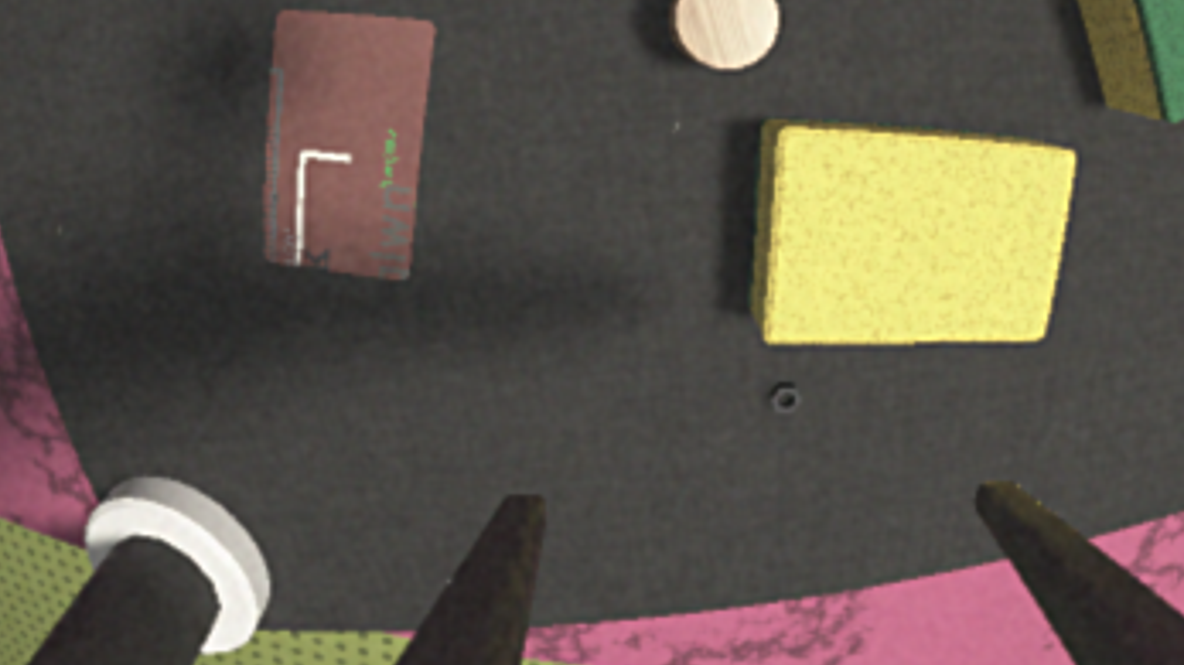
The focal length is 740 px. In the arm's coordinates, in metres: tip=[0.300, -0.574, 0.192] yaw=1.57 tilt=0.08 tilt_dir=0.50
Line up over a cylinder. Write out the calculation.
Cylinder: pixel (725, 18)
Spot straight below the gripper: (687, 264)
Gap right in the image ≈ 0.006 m
Gap up in the image ≈ 0.079 m
Image right, in the arm's axes = (cos(yaw), sin(yaw)) = (cos(1.57), sin(1.57)) = (0.001, 1.000)
Image up, in the arm's axes = (-sin(yaw), cos(yaw)) = (-1.000, 0.001)
Move = gap right · image right + gap up · image up = 0.006 · (0.001, 1.000) + 0.079 · (-1.000, 0.001) = (-0.079, 0.006) m
Target = tip + move = (0.300, -0.574) + (-0.079, 0.006) = (0.221, -0.568) m
Distance to move = √((-0.079)² + 0.006²) = 0.079 m
Already lined up (within 0.02 m)? 0.079 ≥ 0.02, so no
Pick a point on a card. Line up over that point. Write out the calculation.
Card: pixel (346, 141)
Spot straight below the gripper: (687, 264)
Gap right in the image ≈ -0.110 m
Gap up in the image ≈ 0.044 m
Image right, in the arm's axes = (cos(yaw), sin(yaw)) = (cos(1.57), sin(1.57)) = (0.001, 1.000)
Image up, in the arm's axes = (-sin(yaw), cos(yaw)) = (-1.000, 0.001)
Move = gap right · image right + gap up · image up = -0.110 · (0.001, 1.000) + 0.044 · (-1.000, 0.001) = (-0.044, -0.110) m
Target = tip + move = (0.300, -0.574) + (-0.044, -0.110) = (0.256, -0.684) m
Distance to move = √((-0.044)² + (-0.110)²) = 0.118 m
Already lined up (within 0.02 m)? 0.118 ≥ 0.02, so no
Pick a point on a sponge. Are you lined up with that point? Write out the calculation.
Sponge: pixel (902, 233)
Spot straight below the gripper: (687, 264)
Gap right in the image ≈ 0.062 m
Gap up in the image ≈ 0.019 m
Image right, in the arm's axes = (cos(yaw), sin(yaw)) = (cos(1.57), sin(1.57)) = (0.001, 1.000)
Image up, in the arm's axes = (-sin(yaw), cos(yaw)) = (-1.000, 0.001)
Move = gap right · image right + gap up · image up = 0.062 · (0.001, 1.000) + 0.019 · (-1.000, 0.001) = (-0.019, 0.062) m
Target = tip + move = (0.300, -0.574) + (-0.019, 0.062) = (0.281, -0.512) m
Distance to move = √((-0.019)² + 0.062²) = 0.065 m
Lined up (within 0.02 m)? 0.065 ≥ 0.02, so no
